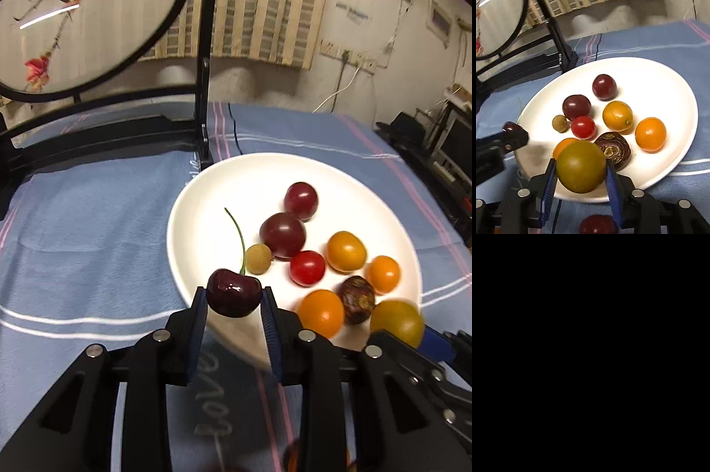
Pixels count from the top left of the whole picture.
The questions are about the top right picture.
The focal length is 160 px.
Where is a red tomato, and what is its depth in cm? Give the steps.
Location: (584, 127)
Edges: (570, 127), (596, 127)
Span in the image = 596 - 570 = 26 px
Actual span ≈ 3.1 cm
Depth = focal length * actual span / span in the image = 160 * 3.1 / 26 = 19.1 cm
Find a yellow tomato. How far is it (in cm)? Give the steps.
Location: (618, 116)
Edges: (602, 116), (633, 116)
Span in the image = 633 - 602 = 31 px
Actual span ≈ 3.6 cm
Depth = focal length * actual span / span in the image = 160 * 3.6 / 31 = 18.6 cm
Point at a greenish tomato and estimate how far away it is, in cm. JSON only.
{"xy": [581, 166], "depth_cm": 9.9}
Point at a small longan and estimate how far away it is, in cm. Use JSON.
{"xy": [559, 123], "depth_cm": 22.1}
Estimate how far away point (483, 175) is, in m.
0.085
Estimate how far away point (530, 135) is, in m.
0.237
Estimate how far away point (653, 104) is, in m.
0.208
